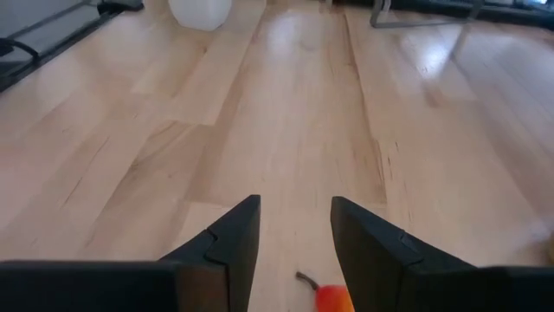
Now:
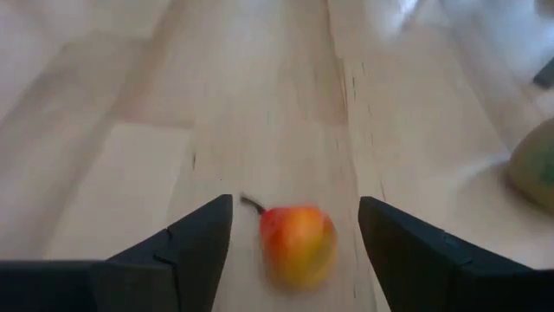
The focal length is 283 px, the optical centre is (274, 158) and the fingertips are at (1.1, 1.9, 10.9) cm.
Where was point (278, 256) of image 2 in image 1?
out of view
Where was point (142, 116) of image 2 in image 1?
[211, 196]
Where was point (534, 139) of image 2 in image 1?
out of view
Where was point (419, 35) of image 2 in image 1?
[448, 111]
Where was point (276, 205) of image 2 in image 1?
[329, 282]
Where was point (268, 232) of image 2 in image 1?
[325, 309]
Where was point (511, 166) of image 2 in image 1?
[549, 244]
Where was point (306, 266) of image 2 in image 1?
out of view
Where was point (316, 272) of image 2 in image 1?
out of view
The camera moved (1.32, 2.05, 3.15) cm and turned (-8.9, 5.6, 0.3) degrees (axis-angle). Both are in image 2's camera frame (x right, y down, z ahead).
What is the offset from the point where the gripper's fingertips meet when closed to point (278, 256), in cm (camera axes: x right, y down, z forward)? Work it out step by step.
Same point in image 1: out of view, so can't triangulate
Depth ≈ 10.3 cm
Right of the camera = (x - centre x) * depth / focal length = (278 - 274) * 10.3 / 283 = 0.1 cm
Down from the camera = (y - centre y) * depth / focal length = (256 - 158) * 10.3 / 283 = 3.6 cm
From the fingertips = (right, down, depth) - fingertips = (0.1, 3.6, 10.3) - (1.1, 1.9, 10.9) = (-1.0, 1.7, -0.6) cm
Is that point where the fingertips would close? maybe
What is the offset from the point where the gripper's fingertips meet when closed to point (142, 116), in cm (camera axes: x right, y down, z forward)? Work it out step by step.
Same point in image 1: (211, 196)
Lens distortion: small
Corrected for the turn = (211, 196) rotated by (8.9, -5.6, -0.3) degrees = (182, 153)
Shift in x = 182 - 142 = 40 px
Pixels from centre = 182 - 274 = -92 px
Depth = (focal length * move right - pixels from centre * move ahead) / shift = (283 * 1.32 - (-92) * 3.15) / 40 = (373.56 - (-289.8)) / 40 = 663.36 / 40 = 16.6 cm
Right of the camera = (x - centre x) * depth / focal length = (142 - 274) * 16.6 / 283 = -7.7 cm
Down from the camera = (y - centre y) * depth / focal length = (116 - 158) * 16.6 / 283 = -2.5 cm
From the fingertips = (right, down, depth) - fingertips = (-7.7, -2.5, 16.6) - (1.1, 1.9, 10.9) = (-8.8, -4.4, 5.7) cm
Is that point where the fingertips would close? no
